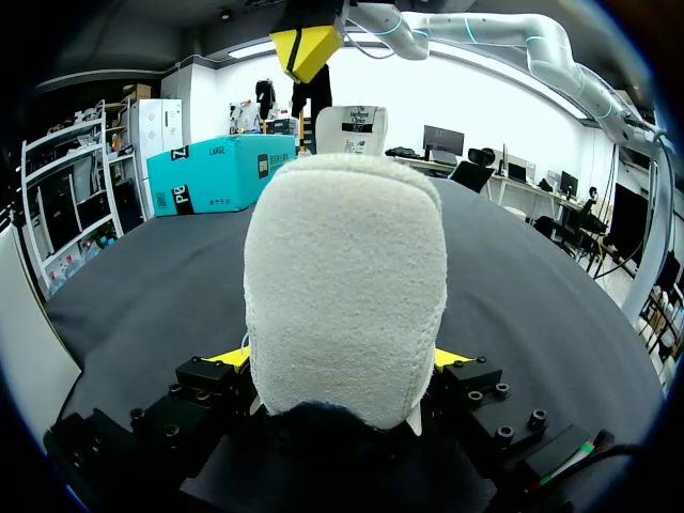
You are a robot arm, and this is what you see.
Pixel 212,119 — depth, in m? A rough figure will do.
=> It's roughly 2.72 m from the lens.
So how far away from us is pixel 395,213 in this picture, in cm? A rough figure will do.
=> Somewhere near 5 cm.
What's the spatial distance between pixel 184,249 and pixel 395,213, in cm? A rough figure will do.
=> Approximately 32 cm.
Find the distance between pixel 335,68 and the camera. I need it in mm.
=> Pixel 335,68 sits about 2314 mm away.
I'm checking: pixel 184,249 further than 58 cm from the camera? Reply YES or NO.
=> NO.
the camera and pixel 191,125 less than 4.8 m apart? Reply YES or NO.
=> YES.
